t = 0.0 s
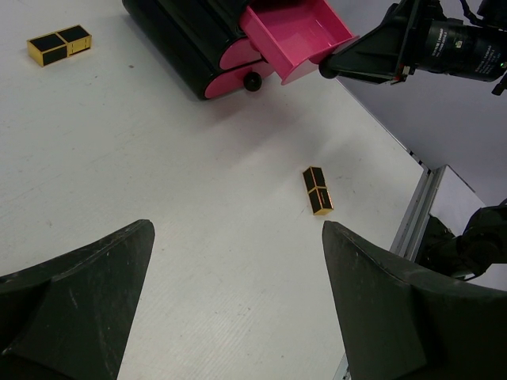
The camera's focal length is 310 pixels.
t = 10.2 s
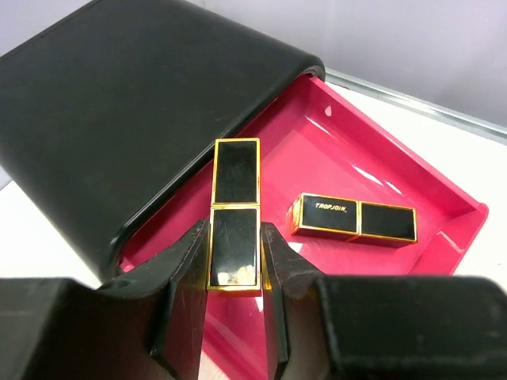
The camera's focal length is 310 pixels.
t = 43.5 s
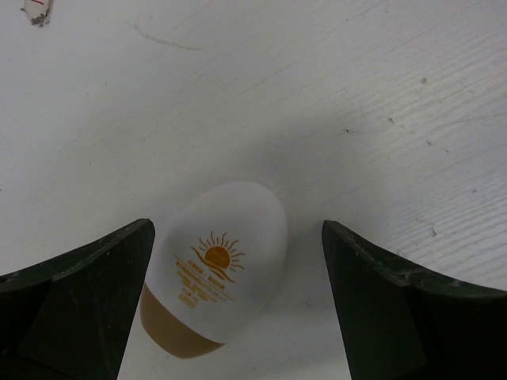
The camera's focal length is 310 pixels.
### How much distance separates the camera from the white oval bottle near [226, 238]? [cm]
Roughly 14.4 cm from the viewpoint.

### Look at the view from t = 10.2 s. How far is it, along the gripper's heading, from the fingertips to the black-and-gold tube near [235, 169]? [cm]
Around 2.0 cm forward.

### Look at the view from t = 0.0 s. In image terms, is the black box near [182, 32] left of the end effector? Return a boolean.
true

